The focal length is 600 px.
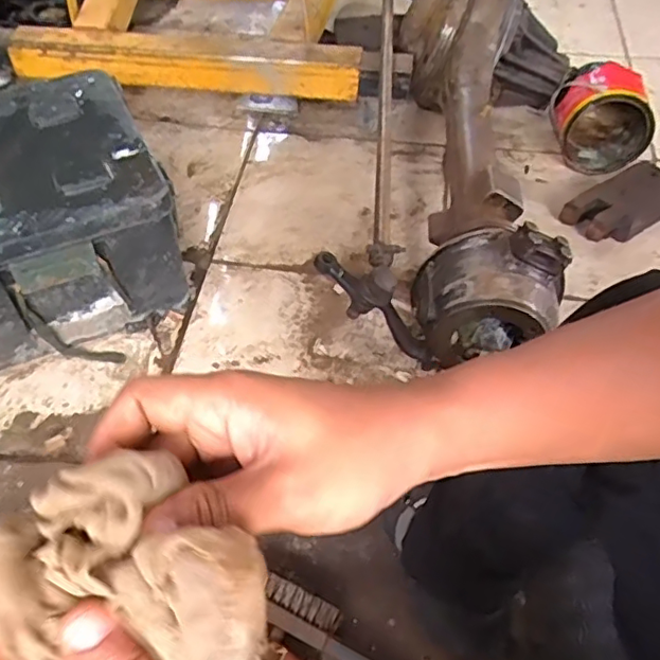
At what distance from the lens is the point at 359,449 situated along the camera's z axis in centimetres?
22.7

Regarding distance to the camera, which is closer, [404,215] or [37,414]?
[37,414]

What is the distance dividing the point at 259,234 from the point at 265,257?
0.057 m

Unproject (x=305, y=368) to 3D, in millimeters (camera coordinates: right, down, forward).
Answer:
(-38, 59, 909)

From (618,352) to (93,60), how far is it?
1.147 meters

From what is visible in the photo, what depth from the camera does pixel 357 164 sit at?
1.218 meters

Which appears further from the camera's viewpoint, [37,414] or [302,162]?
[302,162]

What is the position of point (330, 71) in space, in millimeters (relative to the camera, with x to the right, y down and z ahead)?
(-3, -461, 1133)

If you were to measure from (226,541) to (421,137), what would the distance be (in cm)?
120.6

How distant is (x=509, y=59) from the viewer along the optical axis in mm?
1168

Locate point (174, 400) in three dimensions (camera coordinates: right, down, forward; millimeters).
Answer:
(-61, 28, 228)

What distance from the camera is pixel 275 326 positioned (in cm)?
95.0

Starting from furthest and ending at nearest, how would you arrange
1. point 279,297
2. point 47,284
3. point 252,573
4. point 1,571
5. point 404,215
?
point 404,215 > point 279,297 > point 47,284 > point 1,571 > point 252,573

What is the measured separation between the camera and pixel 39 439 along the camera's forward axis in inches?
31.44

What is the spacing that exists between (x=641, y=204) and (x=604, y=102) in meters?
0.193

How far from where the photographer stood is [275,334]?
3.091ft

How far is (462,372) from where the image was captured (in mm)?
258

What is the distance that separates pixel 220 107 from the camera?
1.289 metres

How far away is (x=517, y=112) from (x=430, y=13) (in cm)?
25.8

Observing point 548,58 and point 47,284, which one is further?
point 548,58

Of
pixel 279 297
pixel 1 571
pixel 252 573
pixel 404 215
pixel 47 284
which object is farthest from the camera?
pixel 404 215

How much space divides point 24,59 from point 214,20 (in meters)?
0.522

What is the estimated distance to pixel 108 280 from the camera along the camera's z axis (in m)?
0.873
